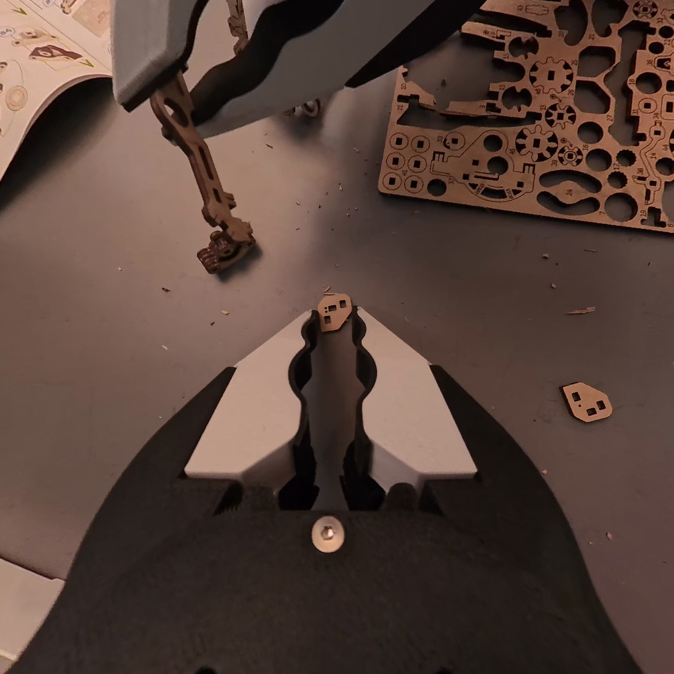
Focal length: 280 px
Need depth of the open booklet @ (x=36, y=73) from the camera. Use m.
0.168 m

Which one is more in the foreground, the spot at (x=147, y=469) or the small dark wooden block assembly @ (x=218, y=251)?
the spot at (x=147, y=469)

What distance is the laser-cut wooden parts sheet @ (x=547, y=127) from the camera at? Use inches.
6.2 in

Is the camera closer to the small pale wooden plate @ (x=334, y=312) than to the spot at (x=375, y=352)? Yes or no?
no

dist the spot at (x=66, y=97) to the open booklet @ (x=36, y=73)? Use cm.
1.7 cm

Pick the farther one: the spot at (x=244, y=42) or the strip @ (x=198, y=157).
the spot at (x=244, y=42)

